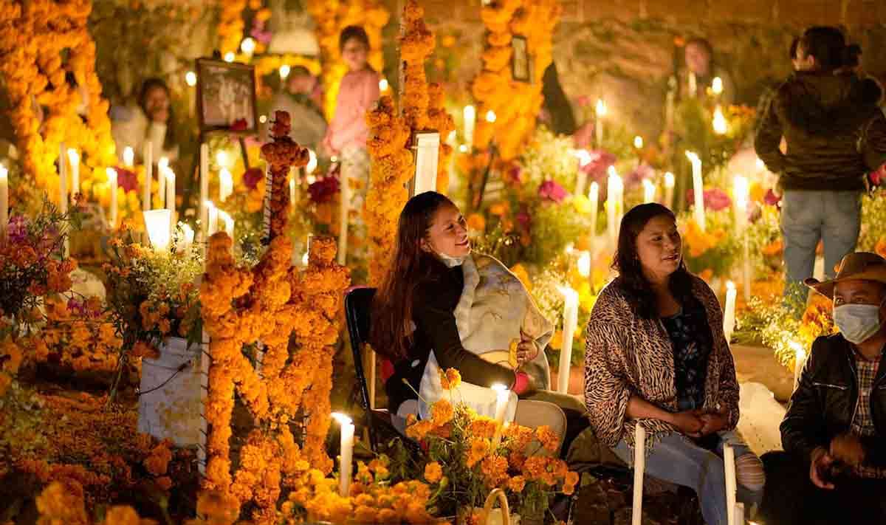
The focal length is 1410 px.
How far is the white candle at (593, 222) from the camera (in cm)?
741.0
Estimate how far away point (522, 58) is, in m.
8.789
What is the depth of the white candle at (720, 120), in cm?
982.0
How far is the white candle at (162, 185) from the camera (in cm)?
736.7
